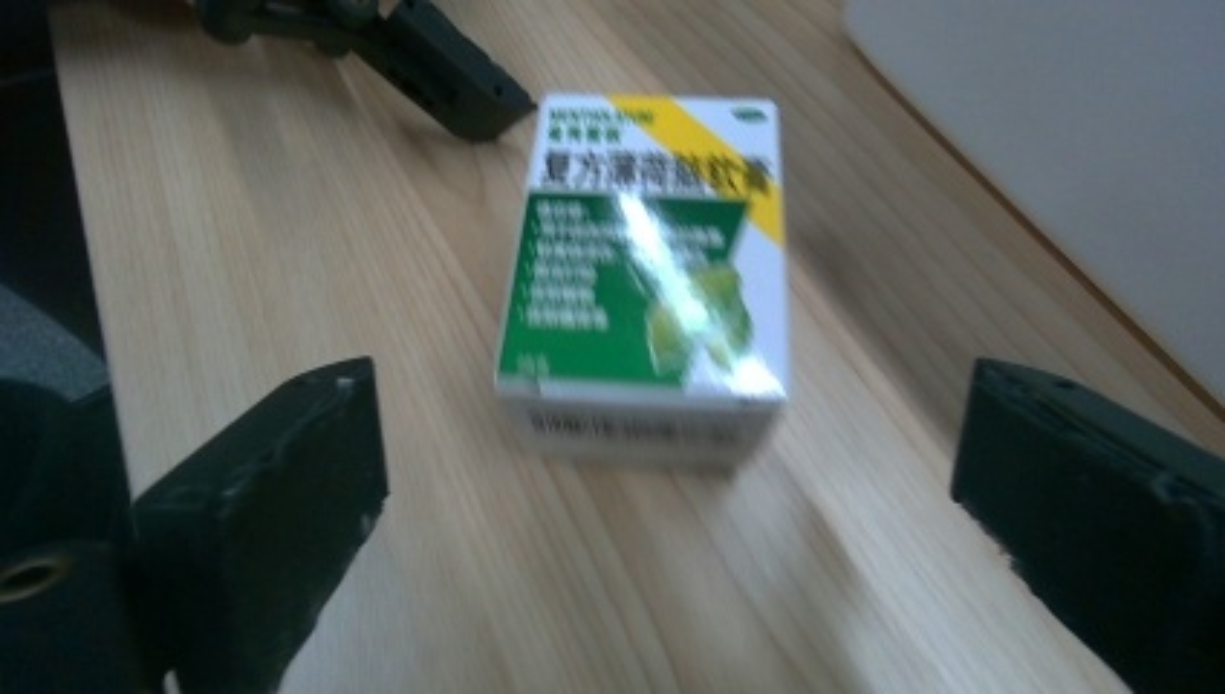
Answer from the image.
### I need the length of the box at (639, 377). Reply in plain English.
Roughly 3.3 in.

### How wide must the gripper open to fit around the box at (639, 377)? Reply in plain English.
2.1 in, roughly.

### What's the depth to the box at (639, 377)? Reply in plain English.
I'd estimate 4.5 in.

